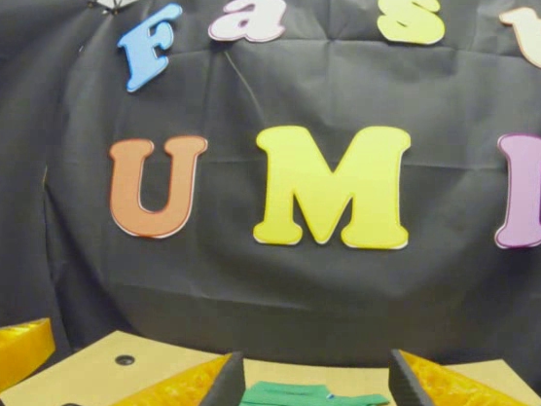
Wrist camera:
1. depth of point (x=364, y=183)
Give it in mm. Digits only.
687
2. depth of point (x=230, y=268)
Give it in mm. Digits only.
756
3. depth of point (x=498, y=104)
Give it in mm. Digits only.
610
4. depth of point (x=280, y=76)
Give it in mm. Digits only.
766
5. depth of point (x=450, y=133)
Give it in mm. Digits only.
642
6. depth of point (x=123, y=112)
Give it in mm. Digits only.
827
